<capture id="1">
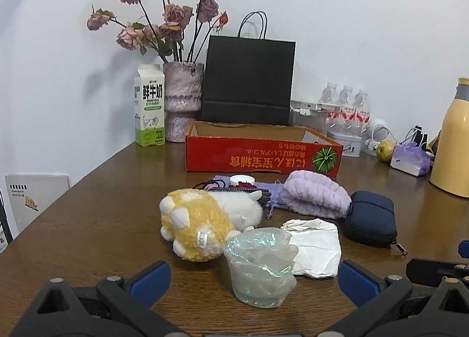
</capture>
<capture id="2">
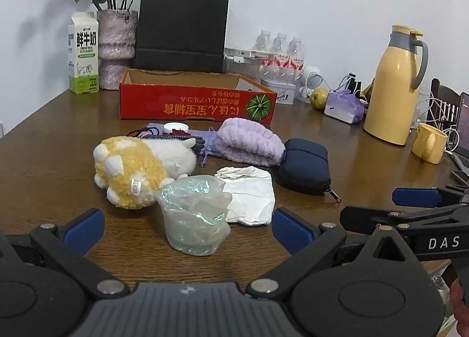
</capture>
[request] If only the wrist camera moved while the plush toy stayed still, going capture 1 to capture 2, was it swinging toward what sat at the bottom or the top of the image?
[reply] the bottom
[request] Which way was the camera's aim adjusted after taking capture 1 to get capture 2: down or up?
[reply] down
